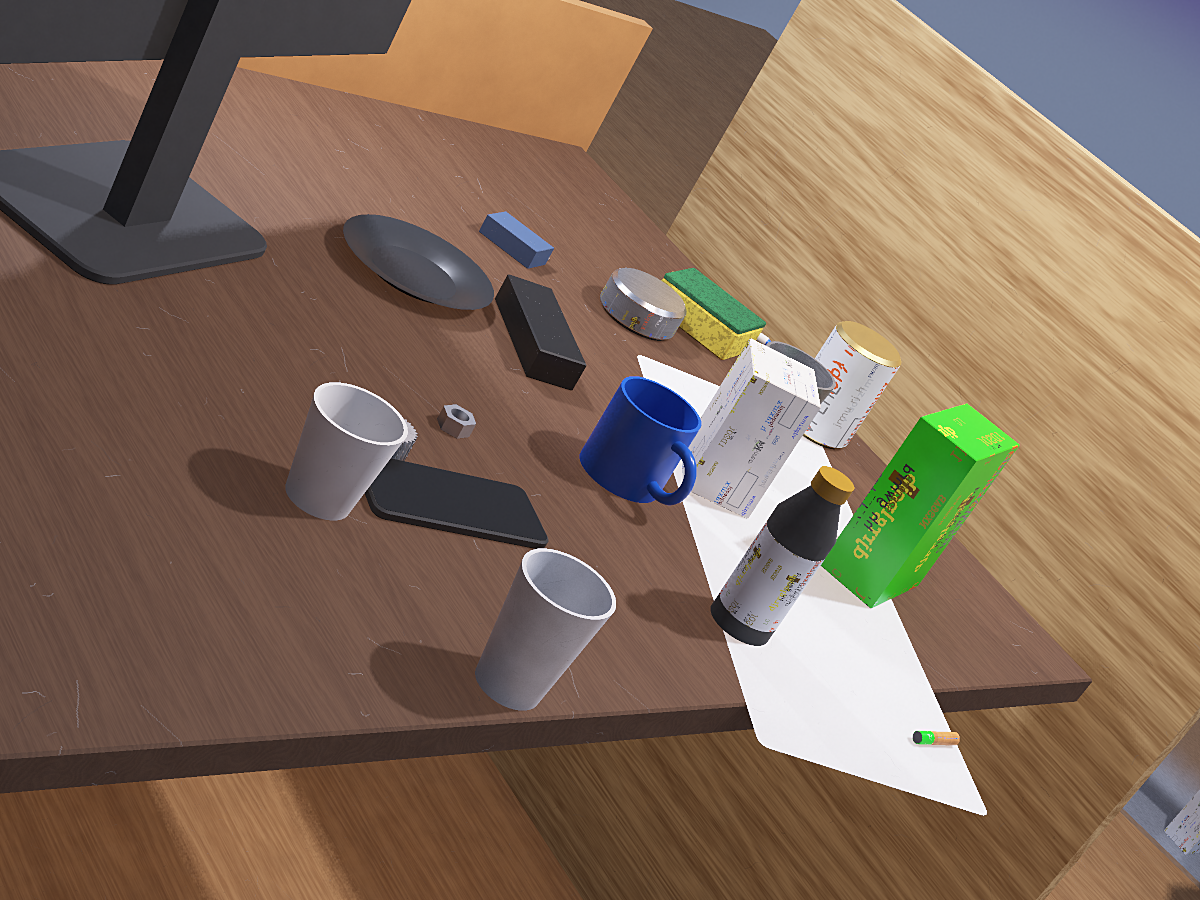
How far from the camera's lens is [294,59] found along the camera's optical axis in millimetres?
1853

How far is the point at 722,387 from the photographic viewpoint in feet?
5.08

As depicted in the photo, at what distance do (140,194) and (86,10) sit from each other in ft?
0.60

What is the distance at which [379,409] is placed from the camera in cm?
123.3

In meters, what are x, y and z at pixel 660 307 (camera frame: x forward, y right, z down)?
(1.748, 0.060, -0.141)

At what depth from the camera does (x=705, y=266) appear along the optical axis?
2.32 metres

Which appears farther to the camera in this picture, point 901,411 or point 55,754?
point 901,411

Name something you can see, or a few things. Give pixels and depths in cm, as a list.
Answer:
- mug [643,443]: 143.3 cm
- bottle [782,559]: 132.4 cm

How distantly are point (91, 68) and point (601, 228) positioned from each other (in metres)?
0.58

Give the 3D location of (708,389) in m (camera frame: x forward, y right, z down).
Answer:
(1.731, 0.106, -0.059)

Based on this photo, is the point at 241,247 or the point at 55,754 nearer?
the point at 55,754

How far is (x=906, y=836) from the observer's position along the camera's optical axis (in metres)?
2.04

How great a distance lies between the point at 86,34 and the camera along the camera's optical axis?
125.8 cm

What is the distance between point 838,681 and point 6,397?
2.144ft

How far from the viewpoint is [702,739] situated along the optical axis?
2.28 m

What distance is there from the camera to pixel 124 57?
4.297ft

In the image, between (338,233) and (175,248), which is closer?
(175,248)

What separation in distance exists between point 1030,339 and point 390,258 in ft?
2.46
